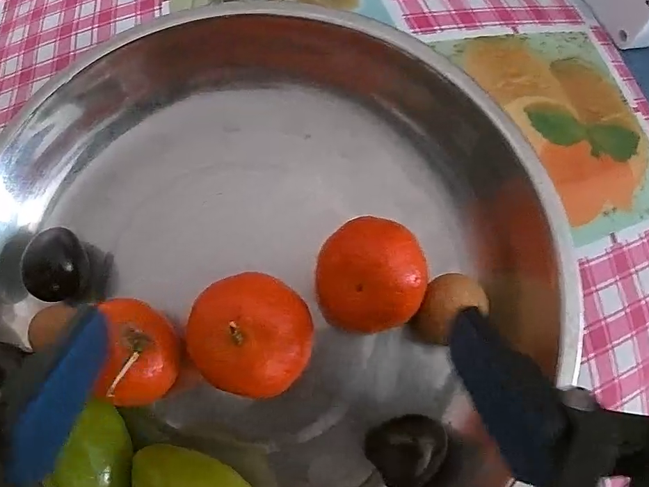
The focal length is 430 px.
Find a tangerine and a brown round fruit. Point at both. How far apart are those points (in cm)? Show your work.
Tangerine: at (248, 332), depth ≈ 11.5 cm
Brown round fruit: at (453, 291), depth ≈ 12.6 cm
Difference across the image ≈ 6.5 cm
Depth difference = 12.6 − 11.5 = 1.1 cm
Total distance = √(difference across the image² + depth difference²) = √(6.5² + 1.1²) = 6.6 cm
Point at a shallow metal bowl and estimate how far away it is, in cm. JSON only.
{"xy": [209, 143], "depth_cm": 17.8}
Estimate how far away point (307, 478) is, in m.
0.125
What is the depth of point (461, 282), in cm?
12.8
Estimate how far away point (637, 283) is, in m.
0.135
